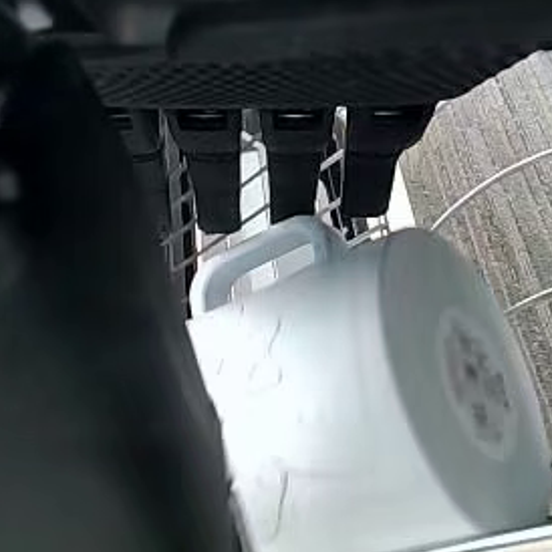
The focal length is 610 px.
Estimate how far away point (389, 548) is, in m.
0.095
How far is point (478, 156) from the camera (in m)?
0.755
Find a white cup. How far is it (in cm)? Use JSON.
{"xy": [367, 424], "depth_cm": 9.3}
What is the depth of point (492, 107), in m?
0.759
